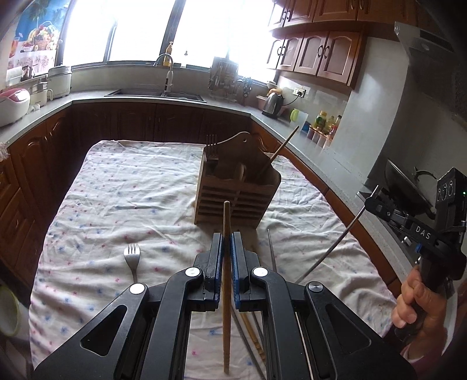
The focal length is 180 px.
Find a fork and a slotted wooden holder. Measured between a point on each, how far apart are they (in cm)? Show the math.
Fork: pixel (132, 252), depth ≈ 25.9 cm
Slotted wooden holder: pixel (232, 181), depth ≈ 31.2 cm
Offset in the image plane ≈ 20.5 cm
Depth offset = 31.2 - 25.9 = 5.3 cm
Distance = √(offset in the image plane² + depth offset²) = √(20.5² + 5.3²) = 21.2 cm
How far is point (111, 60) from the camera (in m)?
1.25
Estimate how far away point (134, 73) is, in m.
1.31
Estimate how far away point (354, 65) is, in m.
0.64
